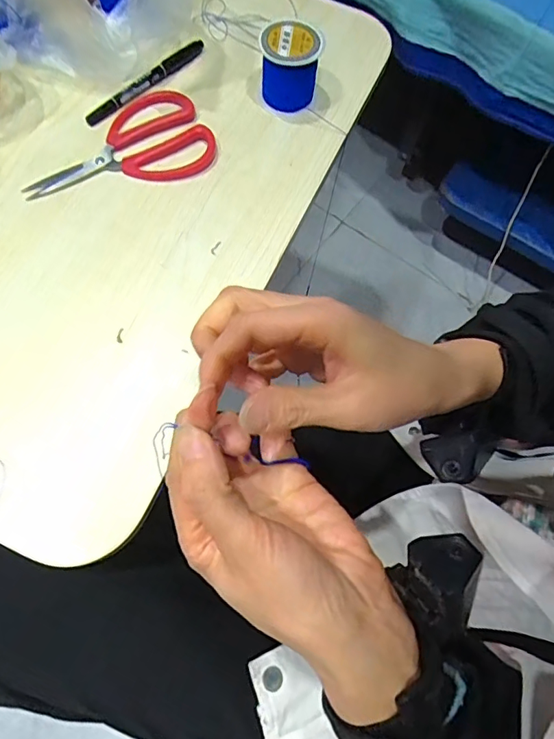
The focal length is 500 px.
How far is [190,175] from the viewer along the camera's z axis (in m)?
0.431

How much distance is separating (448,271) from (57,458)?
0.868 m

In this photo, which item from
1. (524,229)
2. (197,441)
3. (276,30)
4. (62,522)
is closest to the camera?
(197,441)

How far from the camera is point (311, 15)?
514mm

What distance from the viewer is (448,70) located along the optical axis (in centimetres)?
69.1

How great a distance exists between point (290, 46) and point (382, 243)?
0.635 metres

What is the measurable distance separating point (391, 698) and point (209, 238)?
1.104ft

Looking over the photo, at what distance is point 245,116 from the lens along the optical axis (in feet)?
1.511

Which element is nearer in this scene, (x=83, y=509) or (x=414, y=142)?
(x=83, y=509)

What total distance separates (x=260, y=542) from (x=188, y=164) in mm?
348

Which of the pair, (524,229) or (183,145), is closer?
(183,145)

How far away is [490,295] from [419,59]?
456mm

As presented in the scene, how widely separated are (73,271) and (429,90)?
0.621 meters

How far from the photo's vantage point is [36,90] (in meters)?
0.459

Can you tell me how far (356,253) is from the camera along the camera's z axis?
996 mm

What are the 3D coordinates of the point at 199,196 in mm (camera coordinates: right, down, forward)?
(-66, -148, 425)

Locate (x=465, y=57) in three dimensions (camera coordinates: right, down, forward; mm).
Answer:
(260, -429, 684)

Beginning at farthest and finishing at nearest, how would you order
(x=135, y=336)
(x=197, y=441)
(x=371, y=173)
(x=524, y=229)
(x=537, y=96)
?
1. (x=371, y=173)
2. (x=524, y=229)
3. (x=537, y=96)
4. (x=135, y=336)
5. (x=197, y=441)

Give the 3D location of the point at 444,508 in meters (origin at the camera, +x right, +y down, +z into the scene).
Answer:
(0.102, 0.084, 0.301)

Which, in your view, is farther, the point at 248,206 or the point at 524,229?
the point at 524,229

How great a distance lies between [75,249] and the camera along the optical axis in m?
0.404

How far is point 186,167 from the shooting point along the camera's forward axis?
43.0 centimetres

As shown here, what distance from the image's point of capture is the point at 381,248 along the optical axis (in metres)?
1.013
